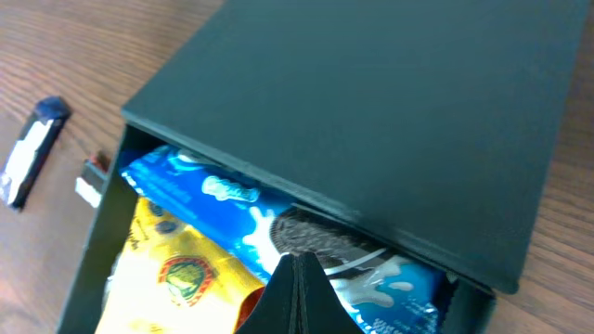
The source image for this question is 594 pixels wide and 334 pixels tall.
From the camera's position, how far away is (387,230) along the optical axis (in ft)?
0.353

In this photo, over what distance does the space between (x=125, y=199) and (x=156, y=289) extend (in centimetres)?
6.6

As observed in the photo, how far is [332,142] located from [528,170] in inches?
2.82

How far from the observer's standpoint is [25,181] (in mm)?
342

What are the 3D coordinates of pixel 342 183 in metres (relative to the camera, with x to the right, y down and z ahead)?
(0.019, 0.007, 0.120)

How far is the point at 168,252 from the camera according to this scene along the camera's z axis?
0.499 feet

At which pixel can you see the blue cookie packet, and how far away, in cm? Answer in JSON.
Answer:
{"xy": [277, 218], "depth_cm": 12.5}

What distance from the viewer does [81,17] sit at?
0.345 metres

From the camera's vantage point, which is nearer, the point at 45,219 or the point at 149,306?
the point at 149,306

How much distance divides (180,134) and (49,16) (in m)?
0.374

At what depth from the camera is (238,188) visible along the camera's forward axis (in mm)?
140

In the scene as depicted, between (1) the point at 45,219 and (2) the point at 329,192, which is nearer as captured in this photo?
(2) the point at 329,192

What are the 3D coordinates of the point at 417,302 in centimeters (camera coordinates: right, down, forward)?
(4.2, 4.7, 10.2)

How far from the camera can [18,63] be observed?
0.396 metres

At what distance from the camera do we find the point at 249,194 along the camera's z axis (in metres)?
0.137

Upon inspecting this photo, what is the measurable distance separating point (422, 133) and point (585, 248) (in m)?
0.106

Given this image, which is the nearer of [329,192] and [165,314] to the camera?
[329,192]

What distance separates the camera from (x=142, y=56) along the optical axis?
0.294m
